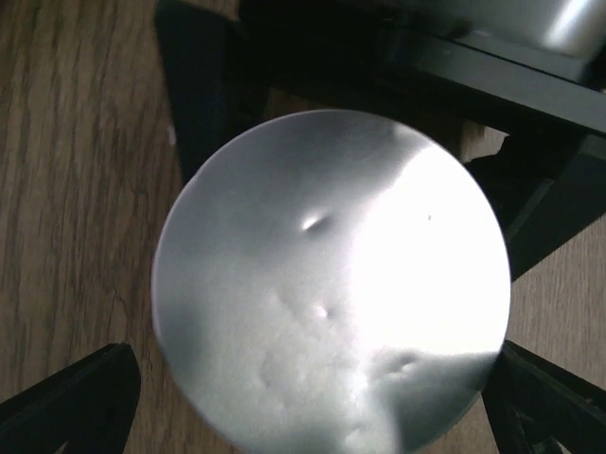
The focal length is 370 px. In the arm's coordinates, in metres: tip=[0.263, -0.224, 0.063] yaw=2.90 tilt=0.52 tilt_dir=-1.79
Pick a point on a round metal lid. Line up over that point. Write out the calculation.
Round metal lid: pixel (331, 278)
Where the gripper would land: (309, 365)
Gap right in the image ≈ 0.006 m
Gap up in the image ≈ 0.023 m
Image right, in the arm's axes = (cos(yaw), sin(yaw)) = (cos(2.90), sin(2.90)) = (-0.971, 0.239)
Image up, in the arm's axes = (-sin(yaw), cos(yaw)) = (-0.239, -0.971)
Move = gap right × image right + gap up × image up = 0.006 × (-0.971, 0.239) + 0.023 × (-0.239, -0.971) = (-0.011, -0.021) m
New position = tip + move = (0.263, -0.224) + (-0.011, -0.021) = (0.252, -0.245) m
Length of the move = √((-0.011)² + (-0.021)²) = 0.024 m
Lined up to begin with (within 0.02 m)? 0.024 ≥ 0.02, so no
